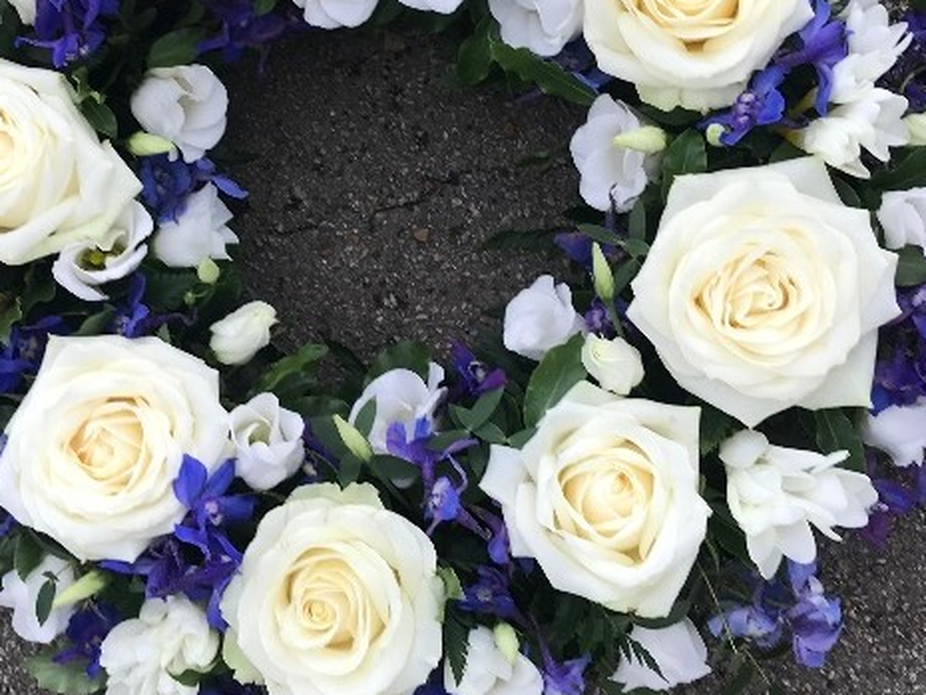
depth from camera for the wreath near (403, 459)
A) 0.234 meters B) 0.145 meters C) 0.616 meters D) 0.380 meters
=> C) 0.616 meters
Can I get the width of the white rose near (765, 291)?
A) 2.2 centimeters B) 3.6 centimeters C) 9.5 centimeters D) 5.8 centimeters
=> C) 9.5 centimeters
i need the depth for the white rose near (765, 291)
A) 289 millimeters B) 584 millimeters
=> B) 584 millimeters
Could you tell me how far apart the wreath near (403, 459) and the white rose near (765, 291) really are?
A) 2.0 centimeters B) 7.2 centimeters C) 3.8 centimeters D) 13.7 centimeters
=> D) 13.7 centimeters
